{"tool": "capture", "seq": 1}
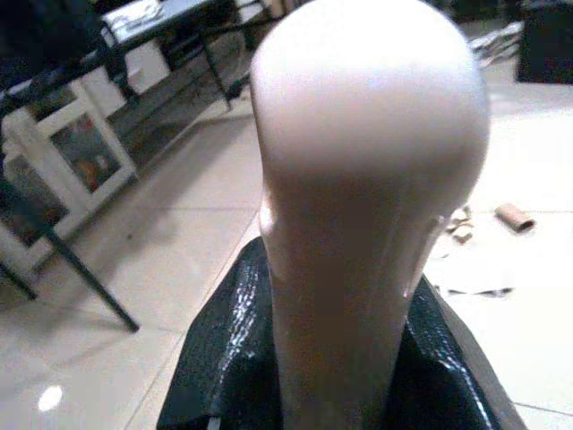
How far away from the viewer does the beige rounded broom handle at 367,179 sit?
The camera is separated from the beige rounded broom handle at 367,179 by 5.8 cm.

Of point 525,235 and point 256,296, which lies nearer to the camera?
Comparing point 525,235 and point 256,296, the smaller distance from the camera belongs to point 256,296.

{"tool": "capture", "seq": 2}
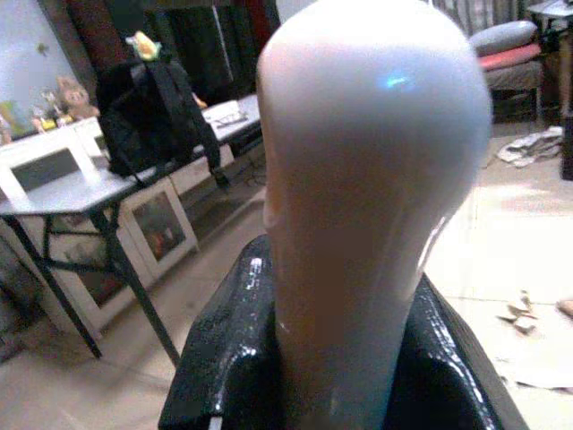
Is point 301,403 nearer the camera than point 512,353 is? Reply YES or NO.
YES

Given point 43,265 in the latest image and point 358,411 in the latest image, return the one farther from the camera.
From the camera's viewpoint, the farther of point 43,265 in the latest image and point 358,411 in the latest image is point 43,265 in the latest image.

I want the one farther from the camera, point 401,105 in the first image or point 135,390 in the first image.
For point 401,105 in the first image versus point 135,390 in the first image, the deeper object is point 135,390 in the first image.

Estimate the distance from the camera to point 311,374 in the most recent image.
Judging by eye, point 311,374 in the most recent image is 5.9 cm from the camera.

